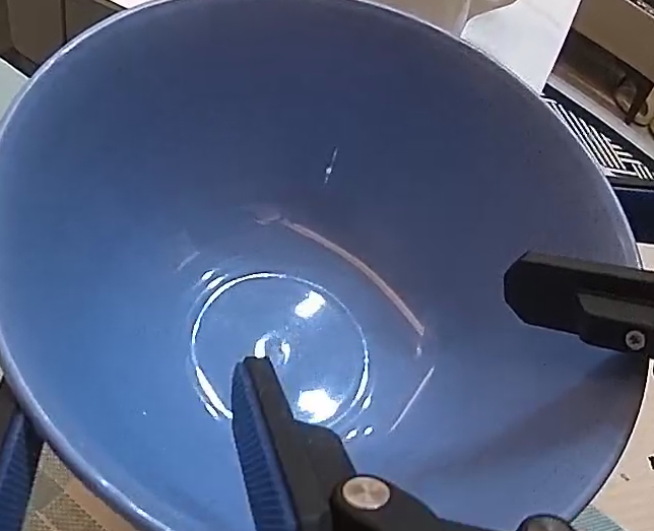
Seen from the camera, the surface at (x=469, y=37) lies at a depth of 594 mm.
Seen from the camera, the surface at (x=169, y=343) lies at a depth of 174 mm.
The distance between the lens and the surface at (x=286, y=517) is 78 mm.
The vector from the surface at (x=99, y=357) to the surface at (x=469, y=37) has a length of 558 mm.
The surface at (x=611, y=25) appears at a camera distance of 1175 mm.
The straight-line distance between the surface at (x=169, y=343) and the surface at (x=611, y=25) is 1314 mm.
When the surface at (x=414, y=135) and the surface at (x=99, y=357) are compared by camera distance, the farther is the surface at (x=414, y=135).
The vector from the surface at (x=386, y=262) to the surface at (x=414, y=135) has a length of 42 mm.
